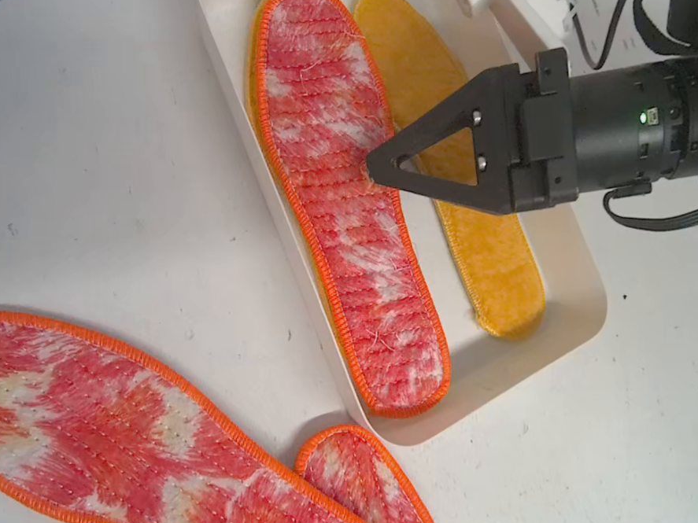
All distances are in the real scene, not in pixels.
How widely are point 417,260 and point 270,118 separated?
12.7 centimetres

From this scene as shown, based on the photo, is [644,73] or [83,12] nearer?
[644,73]

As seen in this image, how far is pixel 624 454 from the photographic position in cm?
38.8

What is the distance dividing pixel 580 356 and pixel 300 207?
0.767ft

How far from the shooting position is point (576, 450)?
0.371 meters

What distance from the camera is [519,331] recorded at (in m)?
0.360

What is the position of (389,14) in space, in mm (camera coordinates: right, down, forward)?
(29, -162, 369)

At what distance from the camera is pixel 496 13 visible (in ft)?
0.941

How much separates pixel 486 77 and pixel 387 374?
161 millimetres

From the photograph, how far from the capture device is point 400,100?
0.358 m

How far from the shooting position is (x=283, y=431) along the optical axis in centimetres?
29.8

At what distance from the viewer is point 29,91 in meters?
0.281

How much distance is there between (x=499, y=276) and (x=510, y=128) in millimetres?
131

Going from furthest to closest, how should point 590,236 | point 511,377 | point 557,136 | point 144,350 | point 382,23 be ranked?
point 590,236
point 382,23
point 511,377
point 144,350
point 557,136

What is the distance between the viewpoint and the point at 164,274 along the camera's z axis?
0.950ft

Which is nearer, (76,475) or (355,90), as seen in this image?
(76,475)

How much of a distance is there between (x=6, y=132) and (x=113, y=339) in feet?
0.382

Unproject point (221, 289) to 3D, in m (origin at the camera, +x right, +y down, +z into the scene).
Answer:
(-0.072, 0.015, 0.300)

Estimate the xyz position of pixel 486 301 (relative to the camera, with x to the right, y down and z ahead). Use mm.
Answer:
(92, 25, 353)

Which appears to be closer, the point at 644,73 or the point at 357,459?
the point at 644,73

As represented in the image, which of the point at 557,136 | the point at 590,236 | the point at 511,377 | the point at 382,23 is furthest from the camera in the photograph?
the point at 590,236

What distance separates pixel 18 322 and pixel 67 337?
23 millimetres

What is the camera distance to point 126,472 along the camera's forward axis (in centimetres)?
25.7
